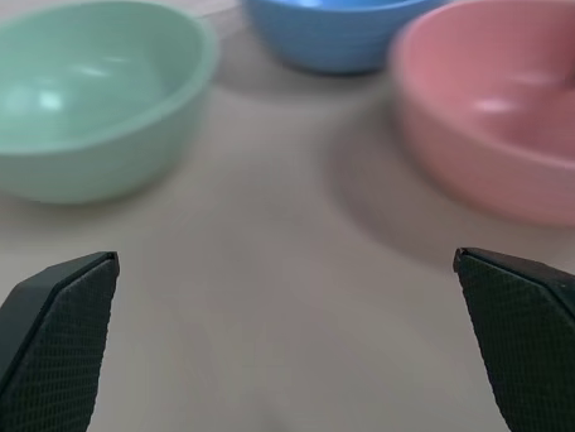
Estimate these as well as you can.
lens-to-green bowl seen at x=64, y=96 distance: 11.0 inches
